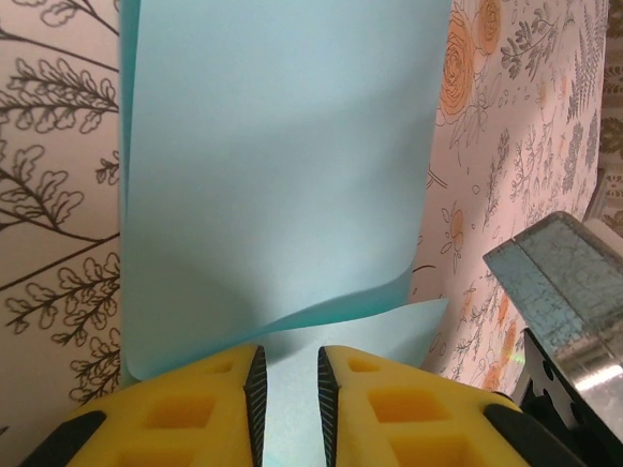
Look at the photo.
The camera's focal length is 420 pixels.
Prompt: Along the direction of approach, how far does the thin light turquoise paper sheet located at column 283, row 100 lie ahead of the tips?
Response: 25 mm

Prompt: Where do I need to move, side to side and up and down, to be pointing at the thin light turquoise paper sheet located at column 283, row 100?
Response: 2 mm to the left, 53 mm up

